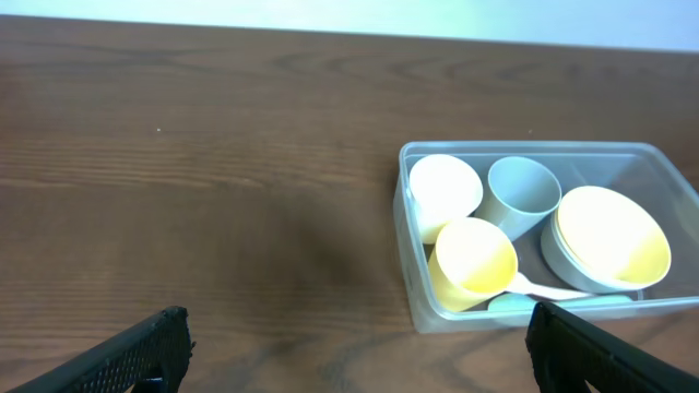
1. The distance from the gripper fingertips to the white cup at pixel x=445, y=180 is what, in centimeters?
roughly 30.0 cm
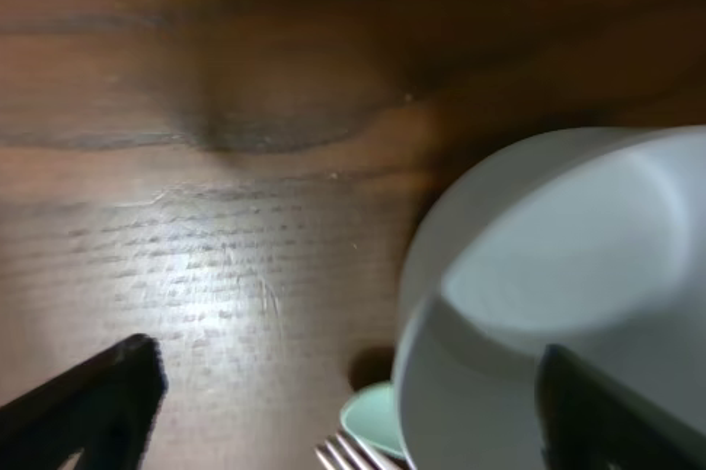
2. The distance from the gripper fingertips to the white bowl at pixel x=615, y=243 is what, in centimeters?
roughly 11.0 cm
